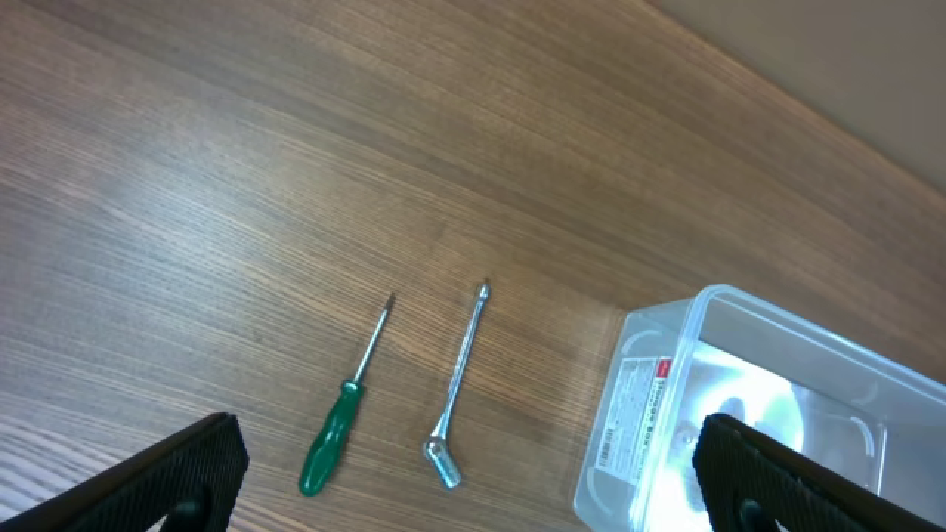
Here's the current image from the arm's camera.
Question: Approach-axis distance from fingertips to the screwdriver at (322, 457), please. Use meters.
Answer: 0.15 meters

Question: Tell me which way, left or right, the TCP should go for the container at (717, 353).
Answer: Right

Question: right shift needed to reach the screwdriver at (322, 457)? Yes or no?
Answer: No

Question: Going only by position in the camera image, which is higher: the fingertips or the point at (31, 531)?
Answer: The fingertips

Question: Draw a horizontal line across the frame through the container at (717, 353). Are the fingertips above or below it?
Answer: Below

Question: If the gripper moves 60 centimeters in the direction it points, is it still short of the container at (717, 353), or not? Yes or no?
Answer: No

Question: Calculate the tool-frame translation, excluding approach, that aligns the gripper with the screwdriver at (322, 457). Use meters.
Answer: Left 0.10 meters, down 0.17 meters

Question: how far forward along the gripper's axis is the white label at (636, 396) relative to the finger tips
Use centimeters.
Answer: 18 centimeters

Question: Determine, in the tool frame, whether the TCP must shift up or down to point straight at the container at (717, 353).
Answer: Down

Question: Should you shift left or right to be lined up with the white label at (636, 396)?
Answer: Right

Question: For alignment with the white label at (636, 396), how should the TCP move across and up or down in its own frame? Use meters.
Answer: Right 0.11 meters, down 0.14 meters

